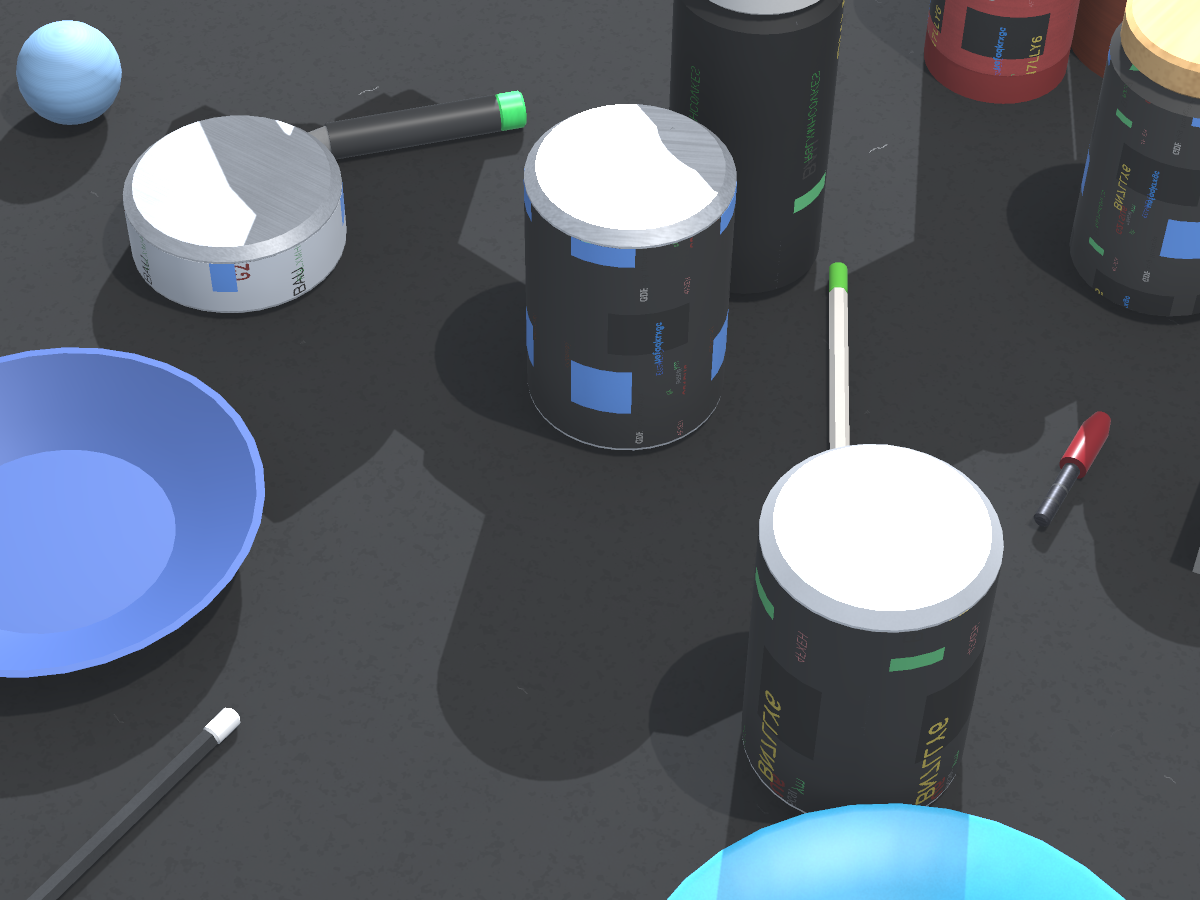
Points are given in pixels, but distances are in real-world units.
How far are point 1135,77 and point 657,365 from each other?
20.3 centimetres

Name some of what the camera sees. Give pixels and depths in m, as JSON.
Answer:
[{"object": "plug", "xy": [1074, 464], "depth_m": 0.895}, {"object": "can", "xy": [867, 627], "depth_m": 0.719}]

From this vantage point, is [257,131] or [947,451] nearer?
[947,451]

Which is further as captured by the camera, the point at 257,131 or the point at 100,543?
the point at 257,131

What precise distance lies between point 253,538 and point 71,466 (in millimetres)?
91

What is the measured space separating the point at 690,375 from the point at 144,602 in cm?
20.9

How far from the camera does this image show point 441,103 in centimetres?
102.1

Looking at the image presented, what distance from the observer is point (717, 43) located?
87.2cm

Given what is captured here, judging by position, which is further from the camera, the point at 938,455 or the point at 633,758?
the point at 938,455

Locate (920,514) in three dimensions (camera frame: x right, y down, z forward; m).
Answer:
(0.097, 0.020, 0.744)

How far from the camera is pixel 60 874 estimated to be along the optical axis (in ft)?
2.546

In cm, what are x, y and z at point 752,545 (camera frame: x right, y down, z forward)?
(5.5, 3.4, 87.9)

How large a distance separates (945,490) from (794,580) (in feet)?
0.194

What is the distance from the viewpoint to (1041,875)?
2.516 feet

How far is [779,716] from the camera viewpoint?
2.534 feet

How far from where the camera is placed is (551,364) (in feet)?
2.912

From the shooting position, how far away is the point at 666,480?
2.951 ft

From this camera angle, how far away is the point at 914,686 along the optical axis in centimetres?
74.2
